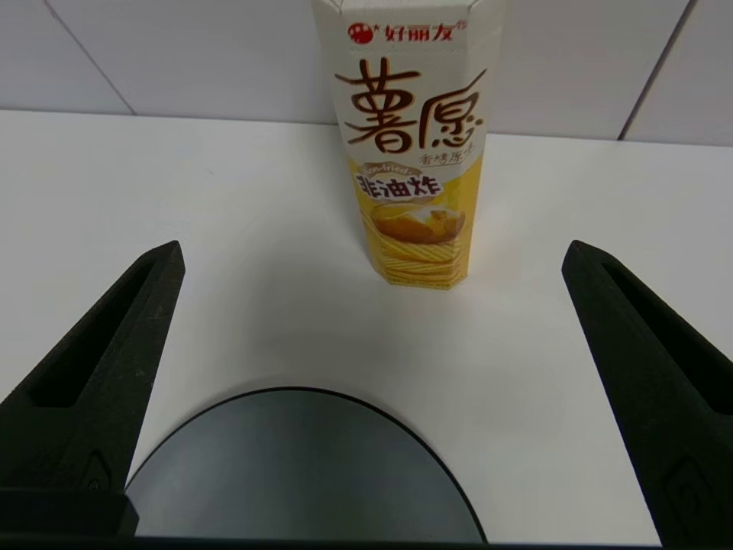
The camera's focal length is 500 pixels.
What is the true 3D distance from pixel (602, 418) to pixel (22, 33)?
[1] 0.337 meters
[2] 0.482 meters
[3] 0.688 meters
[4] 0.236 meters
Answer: 2
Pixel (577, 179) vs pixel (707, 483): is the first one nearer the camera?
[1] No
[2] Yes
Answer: 1
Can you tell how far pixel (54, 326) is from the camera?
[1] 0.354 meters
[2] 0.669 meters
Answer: 1
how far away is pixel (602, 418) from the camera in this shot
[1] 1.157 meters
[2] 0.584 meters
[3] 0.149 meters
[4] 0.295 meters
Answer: 4
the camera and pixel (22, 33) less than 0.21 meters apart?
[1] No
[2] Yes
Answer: 1
